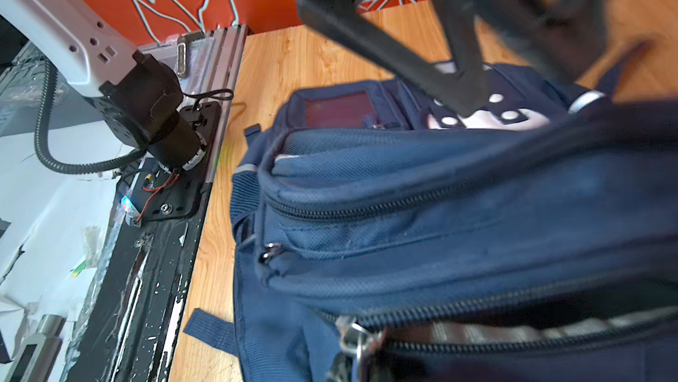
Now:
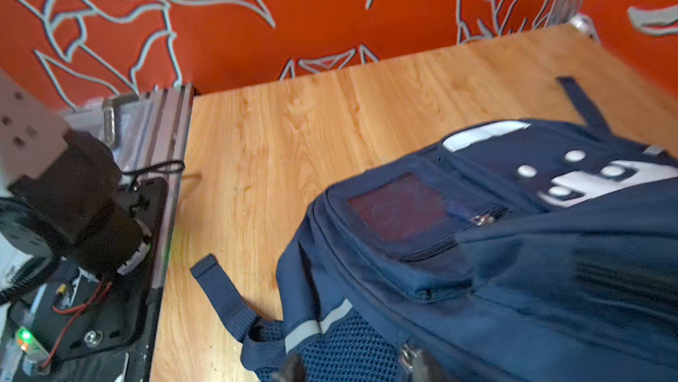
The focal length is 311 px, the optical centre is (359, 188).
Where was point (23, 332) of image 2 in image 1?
[125, 200]
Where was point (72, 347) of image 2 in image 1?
[154, 213]
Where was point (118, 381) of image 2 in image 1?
[181, 238]
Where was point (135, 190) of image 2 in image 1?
[197, 110]
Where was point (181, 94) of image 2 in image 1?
[237, 33]
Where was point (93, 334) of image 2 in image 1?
[166, 206]
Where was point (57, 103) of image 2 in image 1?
[146, 38]
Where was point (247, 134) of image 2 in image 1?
[285, 70]
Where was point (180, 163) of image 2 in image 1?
[230, 92]
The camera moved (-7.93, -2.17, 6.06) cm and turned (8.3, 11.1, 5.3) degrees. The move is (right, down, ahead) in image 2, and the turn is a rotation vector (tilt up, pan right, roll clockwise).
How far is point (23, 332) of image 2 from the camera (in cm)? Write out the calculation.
In image 1: (125, 200)
Lens distortion: small, but non-square pixels can throw off triangulation
Estimated depth: about 29.2 cm
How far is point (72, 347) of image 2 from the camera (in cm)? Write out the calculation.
In image 1: (154, 213)
Lens distortion: small, but non-square pixels can throw off triangulation
Estimated depth: about 29.0 cm
